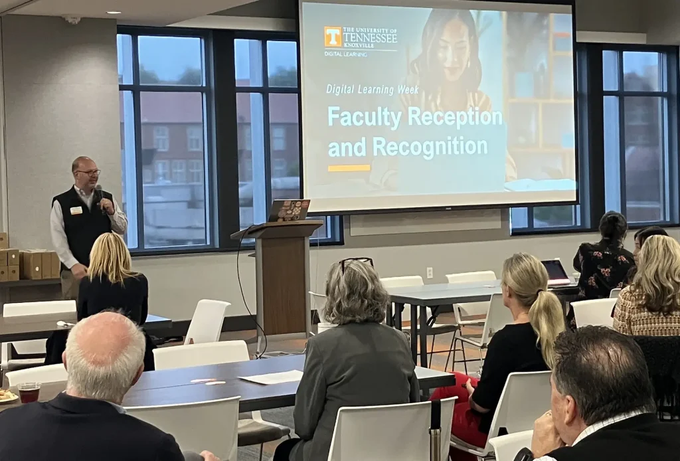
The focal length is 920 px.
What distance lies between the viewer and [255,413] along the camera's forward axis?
4578 millimetres

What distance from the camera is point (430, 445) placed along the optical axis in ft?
11.5

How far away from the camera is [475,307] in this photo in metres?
7.94

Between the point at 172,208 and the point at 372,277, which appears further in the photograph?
the point at 172,208

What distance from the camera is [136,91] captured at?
9.70 m

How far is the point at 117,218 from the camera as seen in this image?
7.65 meters

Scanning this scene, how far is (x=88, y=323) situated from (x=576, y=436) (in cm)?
123

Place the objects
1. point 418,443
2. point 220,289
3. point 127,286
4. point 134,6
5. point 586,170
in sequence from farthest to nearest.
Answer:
point 586,170, point 220,289, point 134,6, point 127,286, point 418,443

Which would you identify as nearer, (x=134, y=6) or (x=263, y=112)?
(x=134, y=6)

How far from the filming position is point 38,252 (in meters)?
8.11

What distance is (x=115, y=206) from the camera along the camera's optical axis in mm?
7746

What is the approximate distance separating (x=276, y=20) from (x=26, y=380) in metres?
6.74

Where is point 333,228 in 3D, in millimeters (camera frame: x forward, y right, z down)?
(10578, -72, -27)

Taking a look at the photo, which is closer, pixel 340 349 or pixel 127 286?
pixel 340 349

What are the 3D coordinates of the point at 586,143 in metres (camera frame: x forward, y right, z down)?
(12.01, 3.22, -1.13)

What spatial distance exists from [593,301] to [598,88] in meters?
6.66

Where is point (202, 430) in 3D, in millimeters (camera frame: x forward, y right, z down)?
(3348, -499, 728)

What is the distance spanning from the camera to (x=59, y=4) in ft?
25.4

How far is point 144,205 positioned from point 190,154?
0.75m

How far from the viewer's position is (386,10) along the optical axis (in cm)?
1030

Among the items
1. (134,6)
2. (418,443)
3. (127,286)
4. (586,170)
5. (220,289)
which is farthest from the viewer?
(586,170)

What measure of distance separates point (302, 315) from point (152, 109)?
306cm

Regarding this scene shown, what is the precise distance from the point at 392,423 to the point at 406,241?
743cm
